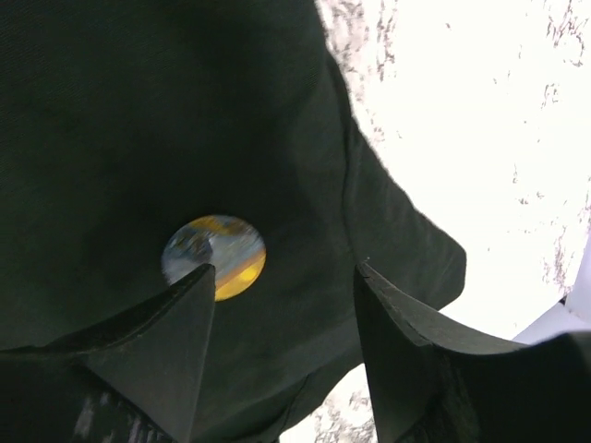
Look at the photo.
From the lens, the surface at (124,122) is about 4.6 inches away.
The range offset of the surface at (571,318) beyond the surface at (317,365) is 9.6 inches.
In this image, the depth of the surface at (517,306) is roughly 15.1 inches.
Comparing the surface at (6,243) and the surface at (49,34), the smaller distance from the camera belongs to the surface at (49,34).
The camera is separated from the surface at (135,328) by 3.3 inches.
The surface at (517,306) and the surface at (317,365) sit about 10.6 inches from each other.
